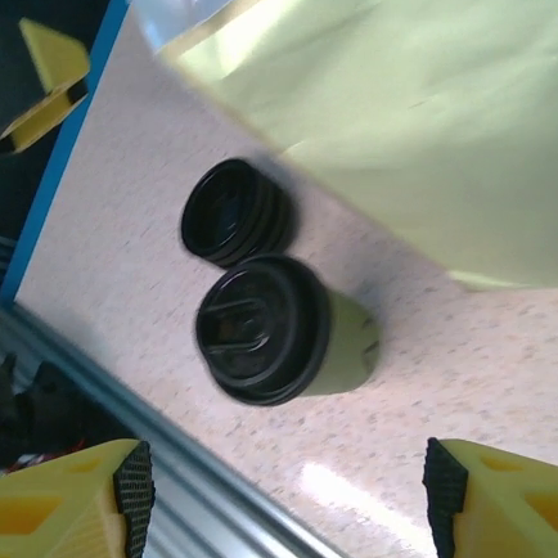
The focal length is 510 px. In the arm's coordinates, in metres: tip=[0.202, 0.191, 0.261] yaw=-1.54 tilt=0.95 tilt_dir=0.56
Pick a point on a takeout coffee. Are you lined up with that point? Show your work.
Takeout coffee: pixel (259, 329)
Where the gripper would land if lowered straight down: (540, 446)
Gap right in the image ~ -0.110 m
Gap up in the image ~ 0.063 m
Image right, in the arm's axes = (cos(yaw), sin(yaw)) = (cos(-1.54), sin(-1.54)) = (0.031, -1.000)
Image up, in the arm's axes = (-sin(yaw), cos(yaw)) = (1.000, 0.031)
Move = gap right * image right + gap up * image up = -0.110 * (0.031, -1.000) + 0.063 * (1.000, 0.031) = (0.060, 0.112) m
Goal = tip + move = (0.202, 0.191) + (0.060, 0.112) = (0.262, 0.303) m
Distance to move = sqrt(0.060**2 + 0.112**2) = 0.127 m
Lined up (within 0.02 m)? 0.127 >= 0.02, so no
